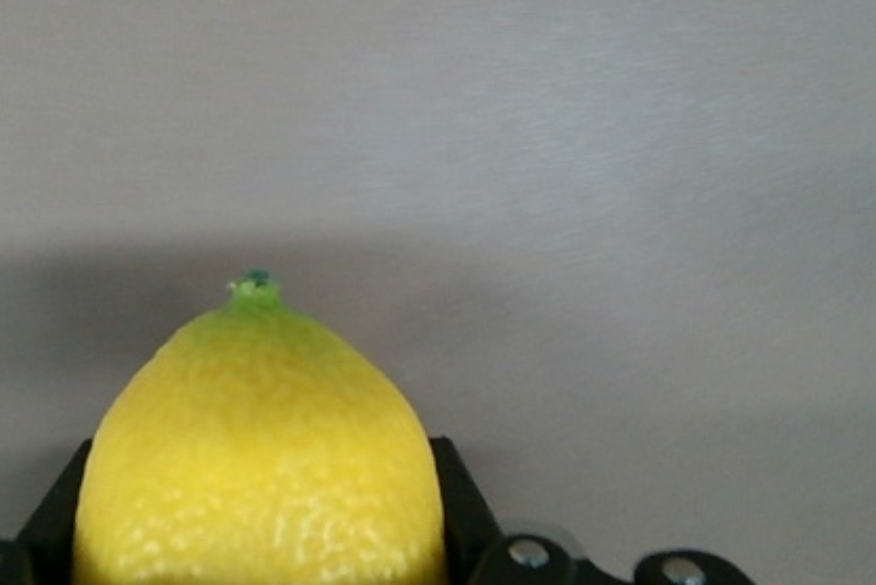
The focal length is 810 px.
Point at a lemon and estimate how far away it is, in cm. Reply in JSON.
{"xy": [260, 516], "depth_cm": 10.6}
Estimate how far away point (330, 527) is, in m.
0.107
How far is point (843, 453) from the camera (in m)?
0.183
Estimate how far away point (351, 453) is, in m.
0.115
